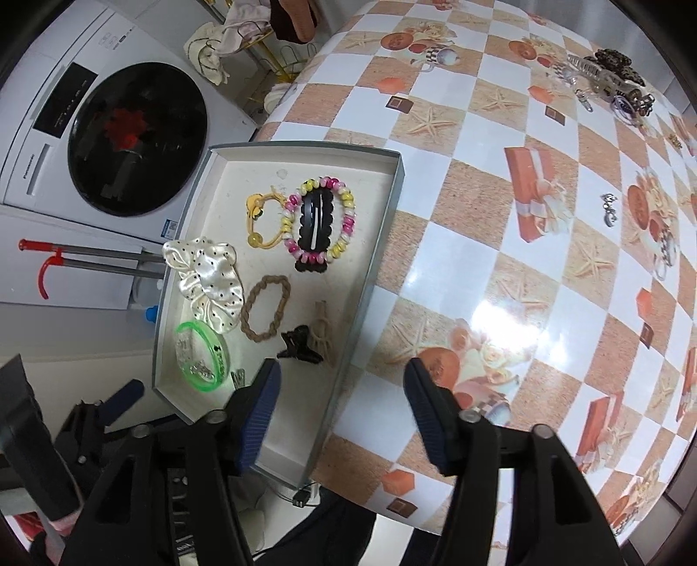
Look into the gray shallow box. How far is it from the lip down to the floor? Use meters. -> 0.028 metres
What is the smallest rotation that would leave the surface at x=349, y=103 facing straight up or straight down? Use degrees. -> 0°
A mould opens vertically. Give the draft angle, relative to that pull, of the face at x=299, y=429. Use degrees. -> 88°
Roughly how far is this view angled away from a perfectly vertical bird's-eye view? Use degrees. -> 16°
